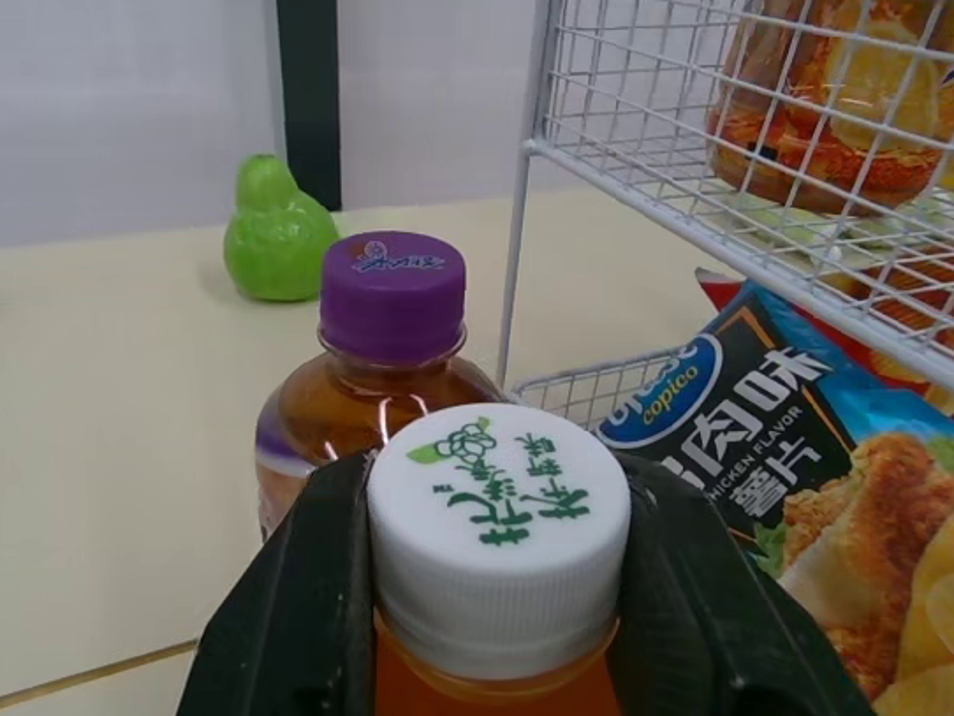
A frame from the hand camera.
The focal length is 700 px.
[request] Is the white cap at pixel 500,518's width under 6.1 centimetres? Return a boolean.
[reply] True
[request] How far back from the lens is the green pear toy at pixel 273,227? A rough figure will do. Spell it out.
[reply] Forty-two centimetres
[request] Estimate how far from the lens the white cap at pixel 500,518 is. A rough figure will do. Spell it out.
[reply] Eight centimetres
